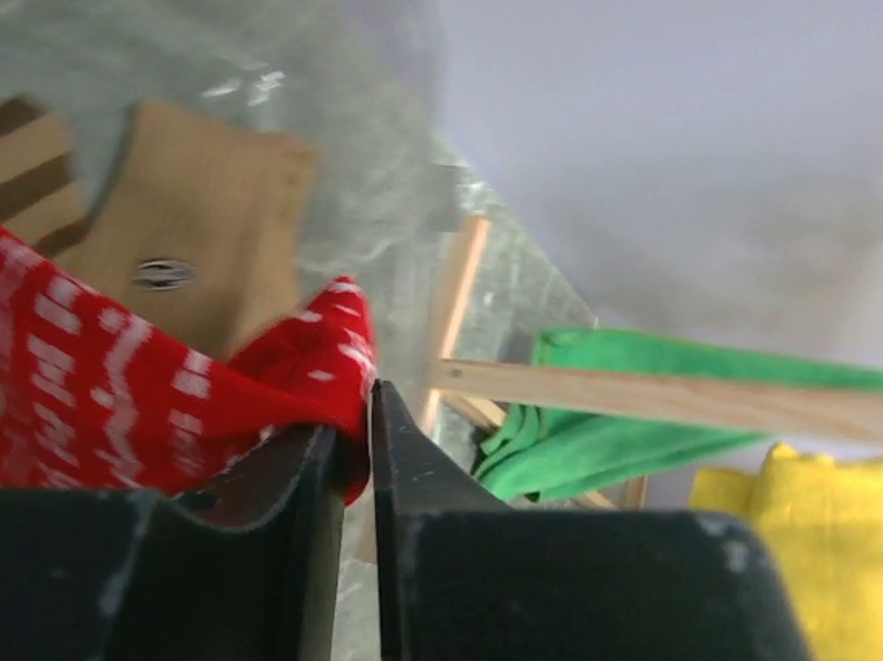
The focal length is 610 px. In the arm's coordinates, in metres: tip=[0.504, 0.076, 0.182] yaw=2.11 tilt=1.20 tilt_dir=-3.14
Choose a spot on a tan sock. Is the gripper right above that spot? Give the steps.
Tan sock: pixel (194, 206)
Going straight down, the gripper lands at: (55, 368)
Error right in the picture ≈ 0.045 m
Error up in the picture ≈ 0.072 m
Picture right, in the arm's axes = (cos(yaw), sin(yaw)) = (cos(2.11), sin(2.11)) = (-0.513, 0.858)
Picture up, in the arm's axes = (-sin(yaw), cos(yaw)) = (-0.858, -0.513)
Move = error right × picture right + error up × picture up = 0.045 × (-0.513, 0.858) + 0.072 × (-0.858, -0.513) = (-0.085, 0.002) m
Goal = tip + move = (0.504, 0.076) + (-0.085, 0.002) = (0.419, 0.078) m
Length of the move = √((-0.085)² + 0.002²) = 0.085 m
Lined up (within 0.02 m)? 0.085 ≥ 0.02, so no
